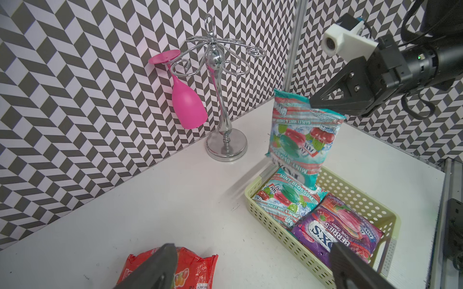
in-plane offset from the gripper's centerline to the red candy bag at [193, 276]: left by 3.8 inches and down by 9.4 inches
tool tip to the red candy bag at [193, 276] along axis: 4.4 inches
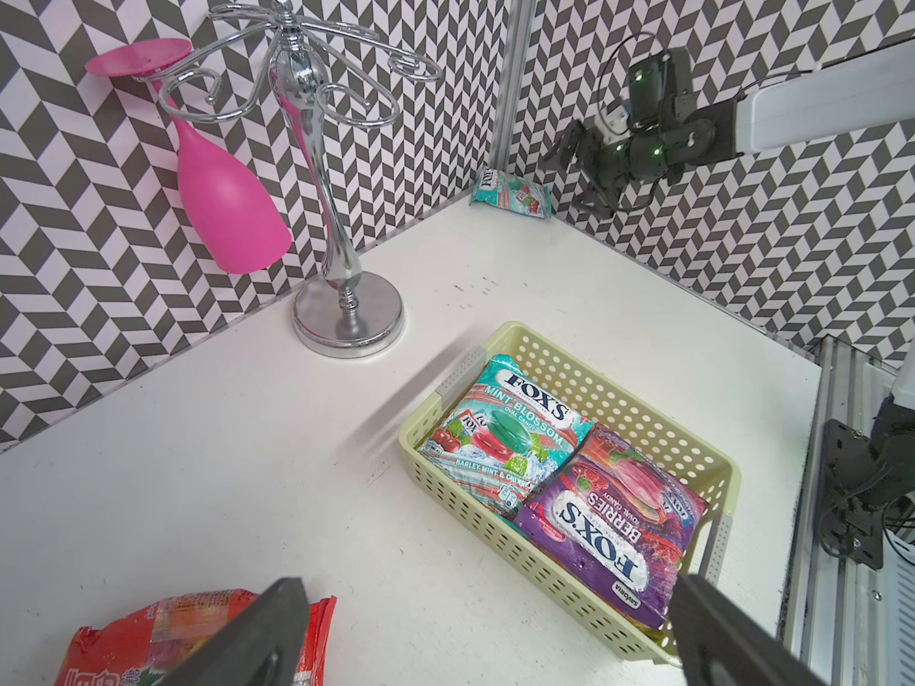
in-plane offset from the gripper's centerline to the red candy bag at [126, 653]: left by 9.2 inches and down by 7.6 inches
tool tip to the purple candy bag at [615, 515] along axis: 7.5 inches
